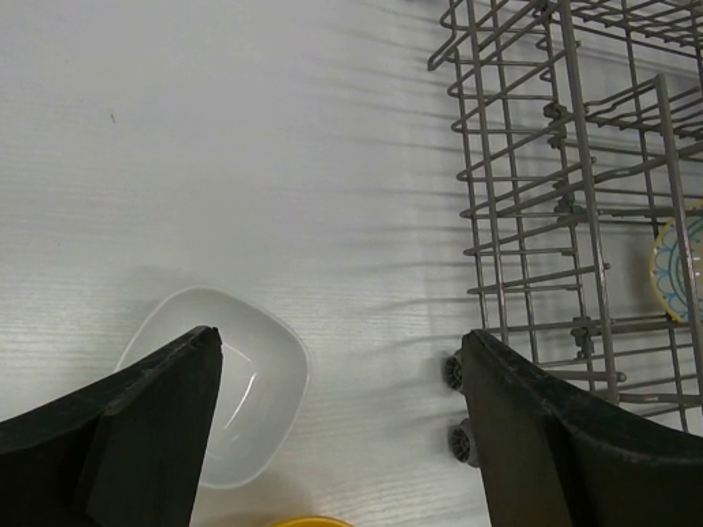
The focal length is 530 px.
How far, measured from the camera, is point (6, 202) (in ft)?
1.028

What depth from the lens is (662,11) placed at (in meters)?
0.556

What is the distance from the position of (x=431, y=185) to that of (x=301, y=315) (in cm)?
15.4

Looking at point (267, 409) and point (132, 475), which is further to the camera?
point (267, 409)

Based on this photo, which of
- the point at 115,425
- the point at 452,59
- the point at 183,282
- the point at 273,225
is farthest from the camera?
the point at 452,59

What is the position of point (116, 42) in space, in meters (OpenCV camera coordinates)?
(-0.154, -0.145, 0.355)

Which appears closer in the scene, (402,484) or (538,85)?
(402,484)

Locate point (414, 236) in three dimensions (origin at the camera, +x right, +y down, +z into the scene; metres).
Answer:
(0.050, -0.021, 0.420)

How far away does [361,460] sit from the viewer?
0.370 m

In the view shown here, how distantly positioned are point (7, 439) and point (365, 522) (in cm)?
33.4

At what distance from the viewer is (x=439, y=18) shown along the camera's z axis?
469 millimetres

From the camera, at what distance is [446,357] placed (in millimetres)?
411

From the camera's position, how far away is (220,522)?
1.071ft

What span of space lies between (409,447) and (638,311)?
0.257 metres

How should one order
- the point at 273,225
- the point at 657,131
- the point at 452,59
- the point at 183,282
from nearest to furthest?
the point at 183,282 < the point at 273,225 < the point at 452,59 < the point at 657,131

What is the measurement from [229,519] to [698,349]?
280mm

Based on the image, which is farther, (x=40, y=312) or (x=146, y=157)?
(x=146, y=157)

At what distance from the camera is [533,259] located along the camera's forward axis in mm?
447

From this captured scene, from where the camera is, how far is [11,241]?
0.311 m

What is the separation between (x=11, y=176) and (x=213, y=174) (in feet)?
0.384

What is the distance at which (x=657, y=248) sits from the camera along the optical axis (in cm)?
47.7

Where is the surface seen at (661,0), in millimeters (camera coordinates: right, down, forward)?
(292, -248, 497)
